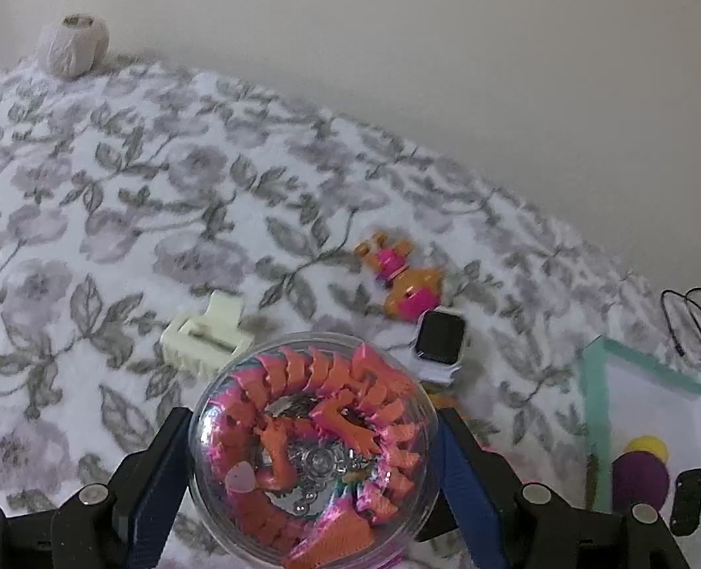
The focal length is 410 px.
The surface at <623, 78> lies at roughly 0.360 metres from the camera.
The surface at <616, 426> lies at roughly 0.298 metres from the camera.
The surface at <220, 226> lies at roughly 0.319 metres from the camera.
